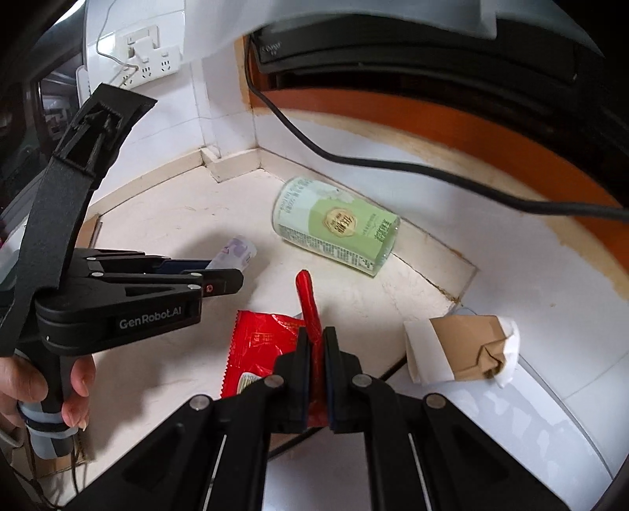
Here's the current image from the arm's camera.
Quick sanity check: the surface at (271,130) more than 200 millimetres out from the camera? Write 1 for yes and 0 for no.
1
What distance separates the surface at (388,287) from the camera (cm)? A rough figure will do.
20 centimetres, roughly.
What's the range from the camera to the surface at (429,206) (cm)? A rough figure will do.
It's 17 centimetres away.
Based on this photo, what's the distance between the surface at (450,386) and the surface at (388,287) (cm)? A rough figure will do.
Best guess: 10 centimetres.
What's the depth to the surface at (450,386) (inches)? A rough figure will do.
5 inches, roughly.
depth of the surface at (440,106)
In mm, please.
116 millimetres, roughly.
